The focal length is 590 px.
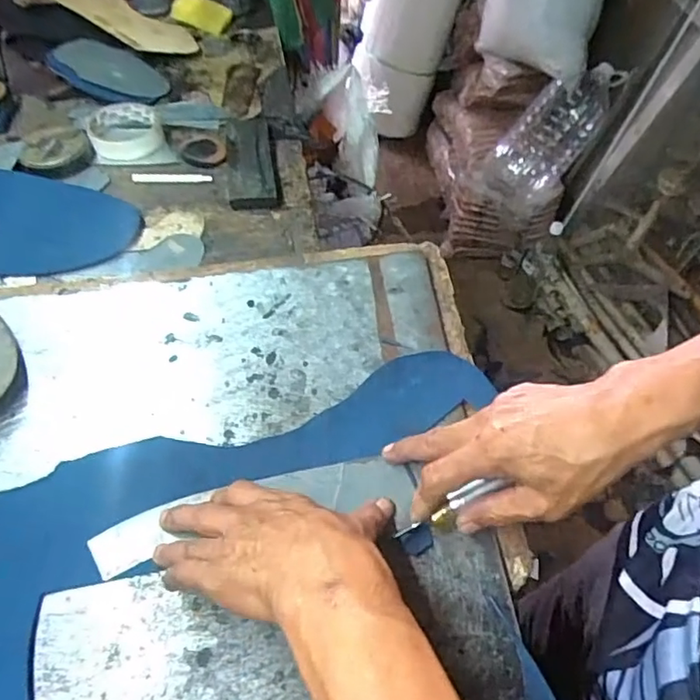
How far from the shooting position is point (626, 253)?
1647mm

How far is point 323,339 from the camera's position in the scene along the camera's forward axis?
501 millimetres

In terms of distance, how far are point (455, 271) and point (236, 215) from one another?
1.285 metres

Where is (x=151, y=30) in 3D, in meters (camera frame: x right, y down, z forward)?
(-0.282, -0.454, 0.839)

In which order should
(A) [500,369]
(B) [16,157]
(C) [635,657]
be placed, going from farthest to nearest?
1. (A) [500,369]
2. (B) [16,157]
3. (C) [635,657]

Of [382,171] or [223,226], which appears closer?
[223,226]

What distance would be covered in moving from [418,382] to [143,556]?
23.6 cm

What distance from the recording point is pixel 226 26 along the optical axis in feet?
2.972

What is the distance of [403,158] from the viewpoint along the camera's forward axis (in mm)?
2161

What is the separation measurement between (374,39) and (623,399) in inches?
76.10

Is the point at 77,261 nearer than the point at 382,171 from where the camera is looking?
Yes

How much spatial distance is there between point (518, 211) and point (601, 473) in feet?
4.800

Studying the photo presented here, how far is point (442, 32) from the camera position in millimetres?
1943

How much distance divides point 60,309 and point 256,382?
0.199 metres

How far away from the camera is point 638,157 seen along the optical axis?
5.492 ft

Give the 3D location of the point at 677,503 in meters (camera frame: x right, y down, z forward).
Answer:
(0.266, 0.125, 0.480)

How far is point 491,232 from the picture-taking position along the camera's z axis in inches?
67.86

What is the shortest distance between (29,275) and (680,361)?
1.832 ft

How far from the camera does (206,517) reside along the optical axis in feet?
1.212

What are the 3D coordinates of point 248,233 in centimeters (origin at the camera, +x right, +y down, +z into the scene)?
(-10.7, -12.2, 62.1)

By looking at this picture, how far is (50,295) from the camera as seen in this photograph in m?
0.537

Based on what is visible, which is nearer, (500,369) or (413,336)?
(413,336)

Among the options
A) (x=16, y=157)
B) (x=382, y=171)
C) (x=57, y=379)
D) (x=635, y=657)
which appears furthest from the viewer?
(x=382, y=171)
